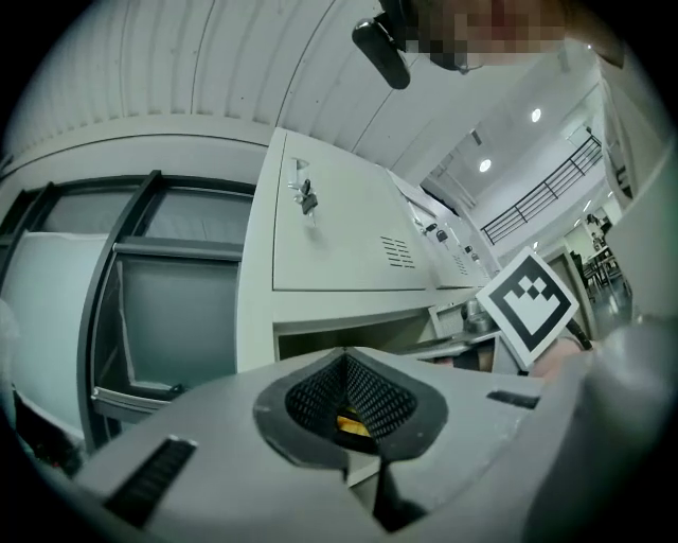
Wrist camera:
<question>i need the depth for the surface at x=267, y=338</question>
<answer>It's about 125 millimeters away.</answer>
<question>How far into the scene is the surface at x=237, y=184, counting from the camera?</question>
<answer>Close to 1086 millimeters.</answer>
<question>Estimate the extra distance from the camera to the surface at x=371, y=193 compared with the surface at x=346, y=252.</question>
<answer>It's 121 millimeters deeper.</answer>
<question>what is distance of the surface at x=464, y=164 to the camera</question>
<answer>Close to 3785 millimeters.</answer>
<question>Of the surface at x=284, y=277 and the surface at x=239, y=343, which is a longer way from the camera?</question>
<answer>The more distant is the surface at x=284, y=277.</answer>
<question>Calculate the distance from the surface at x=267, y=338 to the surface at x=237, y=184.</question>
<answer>Roughly 1452 millimeters in a straight line.</answer>
